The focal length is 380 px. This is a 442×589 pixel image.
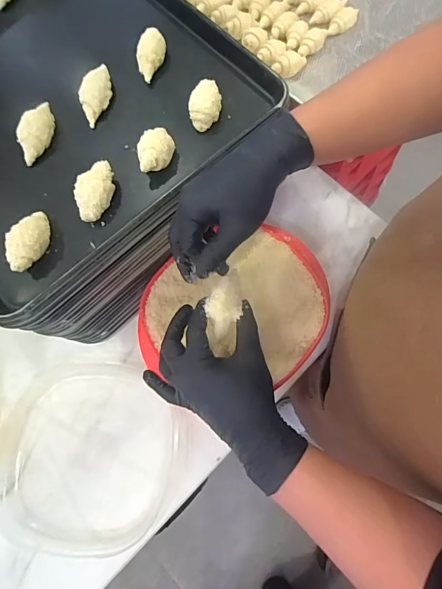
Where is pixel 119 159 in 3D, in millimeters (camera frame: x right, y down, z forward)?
(-114, -160, 447)

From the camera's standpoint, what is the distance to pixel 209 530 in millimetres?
1342

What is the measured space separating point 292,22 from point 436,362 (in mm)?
614

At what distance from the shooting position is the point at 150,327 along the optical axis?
49.3 centimetres

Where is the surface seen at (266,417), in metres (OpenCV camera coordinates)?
(0.044, 0.108, 0.358)

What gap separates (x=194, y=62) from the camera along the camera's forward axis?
46.8cm

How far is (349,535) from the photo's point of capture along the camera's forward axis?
1.035ft

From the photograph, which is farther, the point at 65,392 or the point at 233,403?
the point at 65,392

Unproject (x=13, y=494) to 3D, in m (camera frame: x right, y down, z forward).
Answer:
(-0.256, 0.248, 0.552)

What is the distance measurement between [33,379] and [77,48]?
0.450 m

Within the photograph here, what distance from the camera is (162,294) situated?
0.502m

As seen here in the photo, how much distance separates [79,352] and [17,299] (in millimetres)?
177

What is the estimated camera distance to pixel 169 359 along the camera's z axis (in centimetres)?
39.2

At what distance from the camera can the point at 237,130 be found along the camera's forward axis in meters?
0.441

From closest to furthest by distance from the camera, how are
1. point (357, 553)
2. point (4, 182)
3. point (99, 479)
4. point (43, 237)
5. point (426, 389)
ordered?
point (426, 389) → point (357, 553) → point (43, 237) → point (4, 182) → point (99, 479)

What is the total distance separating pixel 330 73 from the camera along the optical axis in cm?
57.1

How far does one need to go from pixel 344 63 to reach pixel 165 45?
30.1 cm

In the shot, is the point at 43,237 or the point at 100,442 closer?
the point at 43,237

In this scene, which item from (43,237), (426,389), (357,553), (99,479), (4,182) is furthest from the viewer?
(99,479)

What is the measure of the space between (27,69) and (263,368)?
49.2 cm

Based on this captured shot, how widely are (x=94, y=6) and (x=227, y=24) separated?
202 mm

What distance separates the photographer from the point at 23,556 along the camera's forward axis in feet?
1.727

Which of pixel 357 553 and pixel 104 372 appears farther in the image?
pixel 104 372
